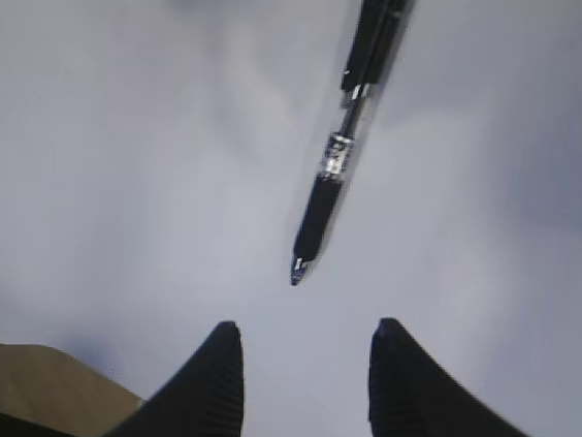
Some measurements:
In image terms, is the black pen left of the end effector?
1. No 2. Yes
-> 1
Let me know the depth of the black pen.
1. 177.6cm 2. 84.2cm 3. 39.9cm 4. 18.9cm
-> 4
